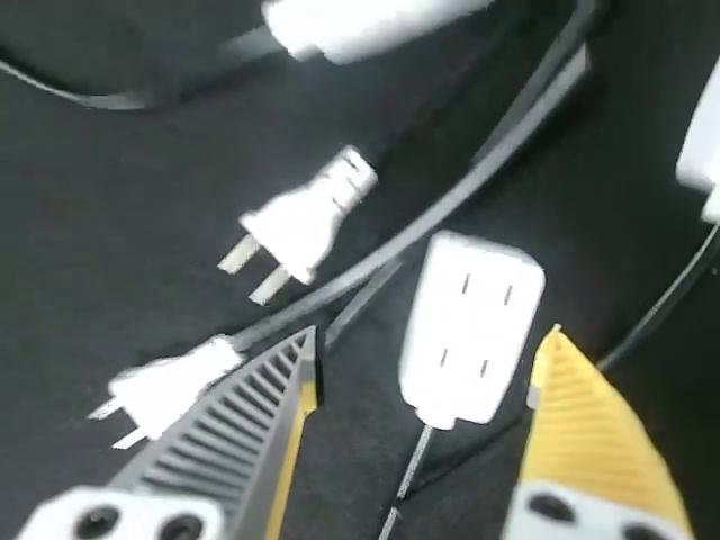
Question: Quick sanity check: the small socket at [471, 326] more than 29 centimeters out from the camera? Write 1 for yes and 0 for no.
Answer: 0

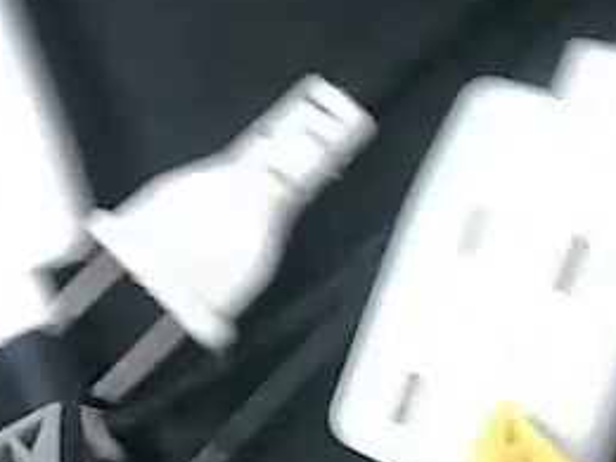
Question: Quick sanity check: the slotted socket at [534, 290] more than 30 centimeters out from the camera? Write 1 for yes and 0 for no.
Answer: 0

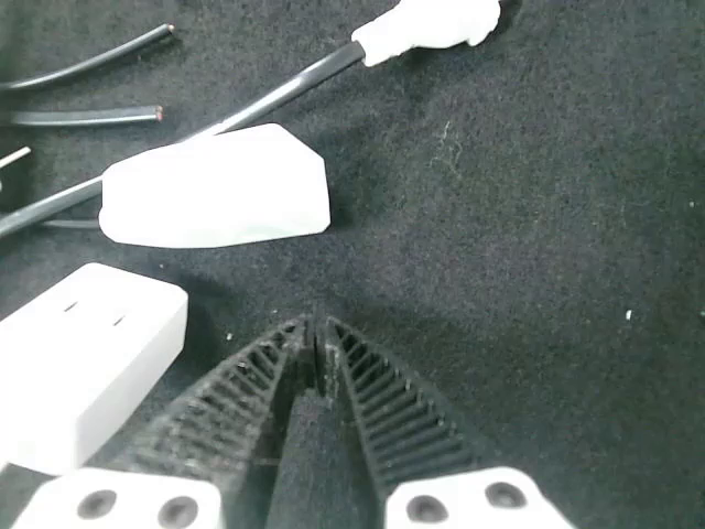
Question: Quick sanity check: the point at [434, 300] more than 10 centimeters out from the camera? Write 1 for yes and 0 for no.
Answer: 1

